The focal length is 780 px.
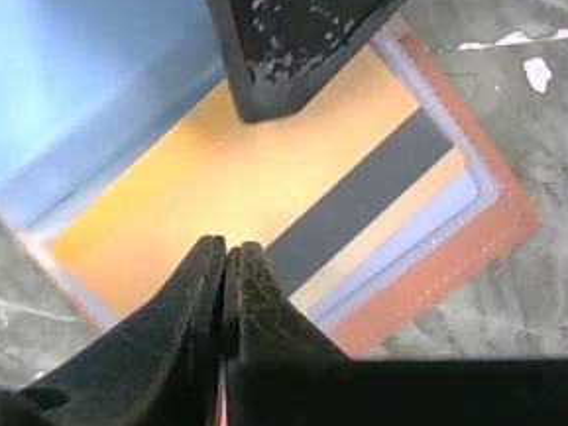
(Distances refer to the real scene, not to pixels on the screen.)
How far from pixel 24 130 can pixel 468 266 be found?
113mm

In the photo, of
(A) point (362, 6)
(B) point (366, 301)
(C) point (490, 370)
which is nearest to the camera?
(C) point (490, 370)

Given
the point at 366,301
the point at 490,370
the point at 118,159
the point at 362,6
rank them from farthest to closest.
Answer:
the point at 366,301, the point at 118,159, the point at 362,6, the point at 490,370

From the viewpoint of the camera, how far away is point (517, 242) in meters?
0.202

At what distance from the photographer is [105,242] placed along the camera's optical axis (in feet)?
0.584

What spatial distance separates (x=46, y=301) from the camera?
190mm

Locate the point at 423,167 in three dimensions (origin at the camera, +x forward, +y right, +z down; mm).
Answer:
(188, 34, -11)

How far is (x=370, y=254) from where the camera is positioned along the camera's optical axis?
7.46 inches

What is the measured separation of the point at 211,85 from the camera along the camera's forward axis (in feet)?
0.565

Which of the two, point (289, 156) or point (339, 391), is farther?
point (289, 156)

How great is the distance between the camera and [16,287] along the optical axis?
7.39 inches

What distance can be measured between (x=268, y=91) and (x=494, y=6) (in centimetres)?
8.3

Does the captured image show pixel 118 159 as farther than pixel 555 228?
No

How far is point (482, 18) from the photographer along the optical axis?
0.188 m

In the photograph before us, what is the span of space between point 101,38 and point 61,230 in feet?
0.148

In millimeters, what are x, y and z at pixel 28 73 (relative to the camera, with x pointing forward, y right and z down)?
(164, -56, -30)

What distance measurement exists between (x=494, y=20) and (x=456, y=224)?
0.051 metres

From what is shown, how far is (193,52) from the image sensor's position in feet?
0.556

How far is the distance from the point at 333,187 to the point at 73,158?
60mm

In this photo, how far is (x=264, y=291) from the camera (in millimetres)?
125

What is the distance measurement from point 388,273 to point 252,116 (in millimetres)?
71

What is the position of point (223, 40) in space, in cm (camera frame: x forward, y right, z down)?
(11.8, -0.9, -2.7)

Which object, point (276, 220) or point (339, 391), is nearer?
point (339, 391)
